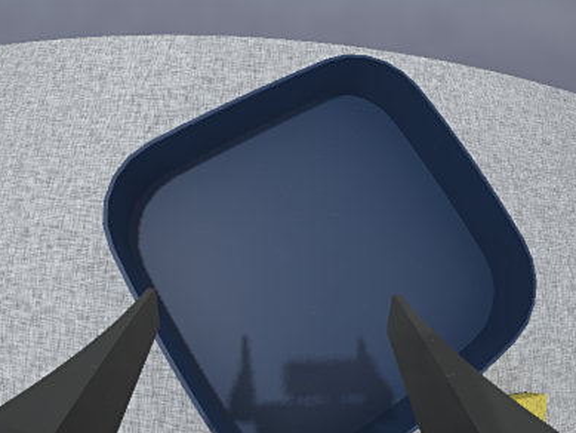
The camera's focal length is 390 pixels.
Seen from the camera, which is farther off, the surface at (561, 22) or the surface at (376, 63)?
the surface at (561, 22)
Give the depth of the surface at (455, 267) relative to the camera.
37.1 cm
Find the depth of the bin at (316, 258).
35.6 cm
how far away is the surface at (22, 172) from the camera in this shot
34.5 cm
